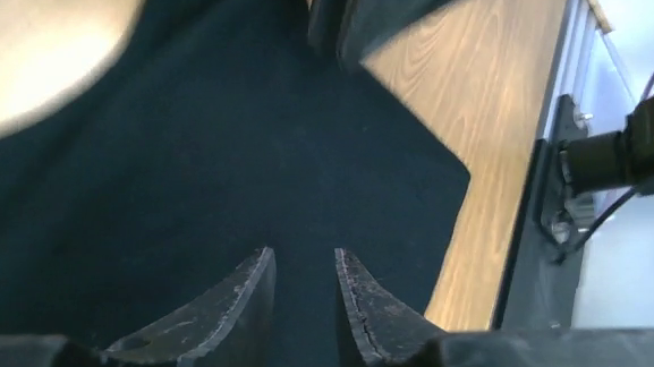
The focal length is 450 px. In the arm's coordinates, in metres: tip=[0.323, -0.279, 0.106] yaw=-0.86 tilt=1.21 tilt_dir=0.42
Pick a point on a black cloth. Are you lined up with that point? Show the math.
Black cloth: at (222, 143)
Spot straight below the gripper: (199, 274)
Error right in the image ≈ 0.008 m
Error up in the image ≈ 0.070 m
Image right, in the arm's axes = (cos(yaw), sin(yaw)) = (cos(-0.86), sin(-0.86)) = (0.652, -0.758)
Image up, in the arm's axes = (-sin(yaw), cos(yaw)) = (0.758, 0.652)
Move = error right · image right + error up · image up = 0.008 · (0.652, -0.758) + 0.070 · (0.758, 0.652) = (0.058, 0.040) m
Goal = tip + move = (0.323, -0.279) + (0.058, 0.040) = (0.381, -0.239) m
Distance to move = √(0.058² + 0.040²) = 0.070 m
Lined up (within 0.02 m)? 0.070 ≥ 0.02, so no
